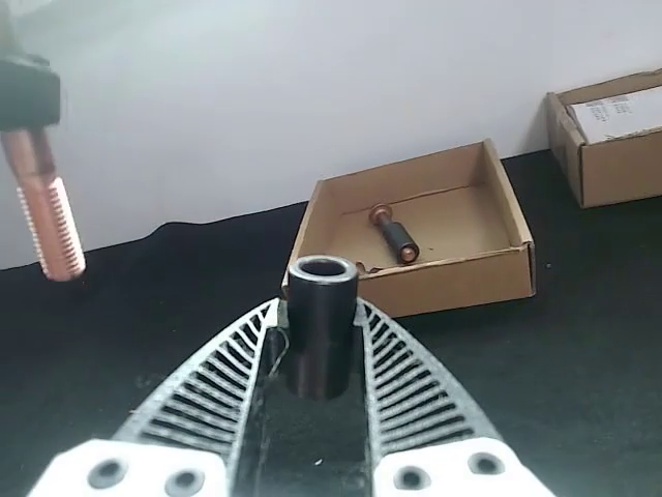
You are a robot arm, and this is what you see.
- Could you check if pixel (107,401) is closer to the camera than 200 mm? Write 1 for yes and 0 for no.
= 0
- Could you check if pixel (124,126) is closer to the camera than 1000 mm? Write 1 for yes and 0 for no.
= 1
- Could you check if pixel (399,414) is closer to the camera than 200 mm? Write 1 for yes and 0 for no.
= 1
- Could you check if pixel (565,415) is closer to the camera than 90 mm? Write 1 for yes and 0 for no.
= 0
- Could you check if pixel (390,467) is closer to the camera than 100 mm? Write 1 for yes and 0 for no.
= 1
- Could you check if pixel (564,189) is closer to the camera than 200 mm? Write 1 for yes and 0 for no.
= 0
